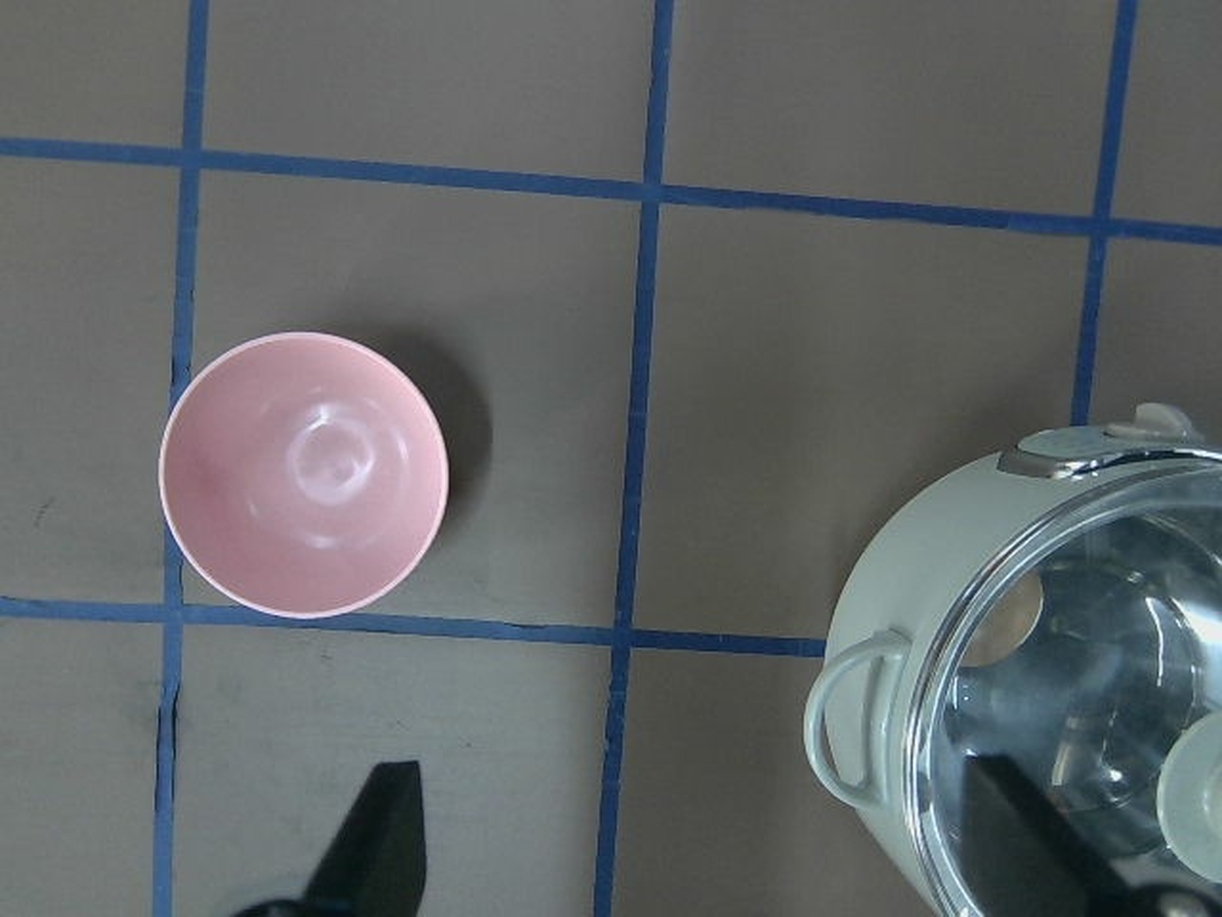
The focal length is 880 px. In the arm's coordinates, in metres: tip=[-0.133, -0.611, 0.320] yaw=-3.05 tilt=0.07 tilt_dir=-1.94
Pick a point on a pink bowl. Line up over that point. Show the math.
Pink bowl: pixel (302, 472)
Spot straight below the gripper: (623, 540)
Offset right in the picture ~ -0.166 m
Offset up in the picture ~ 0.040 m
Picture right, in the arm's axes = (cos(yaw), sin(yaw)) = (cos(-3.05), sin(-3.05)) = (-0.996, -0.091)
Picture up, in the arm's axes = (-sin(yaw), cos(yaw)) = (0.091, -0.996)
Move = offset right * picture right + offset up * picture up = -0.166 * (-0.996, -0.091) + 0.040 * (0.091, -0.996) = (0.169, -0.025) m
Goal = tip + move = (-0.133, -0.611) + (0.169, -0.025) = (0.036, -0.636) m
Distance to move = sqrt(0.169**2 + (-0.025)**2) = 0.171 m
Lined up before moving (within 0.02 m)? 0.171 >= 0.02, so no
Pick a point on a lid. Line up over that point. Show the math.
Lid: pixel (1072, 669)
Spot straight below the gripper: (623, 540)
Offset right in the picture ~ 0.225 m
Offset up in the picture ~ -0.064 m
Picture right, in the arm's axes = (cos(yaw), sin(yaw)) = (cos(-3.05), sin(-3.05)) = (-0.996, -0.091)
Picture up, in the arm's axes = (-sin(yaw), cos(yaw)) = (0.091, -0.996)
Move = offset right * picture right + offset up * picture up = 0.225 * (-0.996, -0.091) + (-0.064) * (0.091, -0.996) = (-0.230, 0.043) m
Goal = tip + move = (-0.133, -0.611) + (-0.230, 0.043) = (-0.363, -0.568) m
Distance to move = sqrt((-0.230)**2 + 0.043**2) = 0.234 m
Lined up before moving (within 0.02 m)? 0.234 >= 0.02, so no
